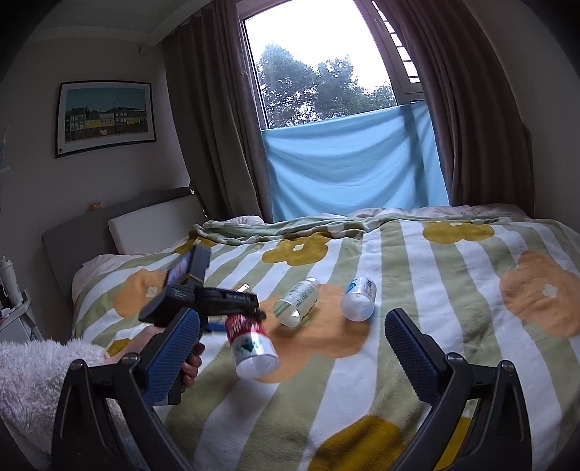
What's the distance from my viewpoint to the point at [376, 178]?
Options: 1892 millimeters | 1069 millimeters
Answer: 1069 millimeters
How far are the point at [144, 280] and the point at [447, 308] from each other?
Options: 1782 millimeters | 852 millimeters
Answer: 852 millimeters
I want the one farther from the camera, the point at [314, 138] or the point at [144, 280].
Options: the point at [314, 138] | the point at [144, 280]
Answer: the point at [314, 138]
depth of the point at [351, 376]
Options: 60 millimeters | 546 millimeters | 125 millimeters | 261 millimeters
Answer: 261 millimeters
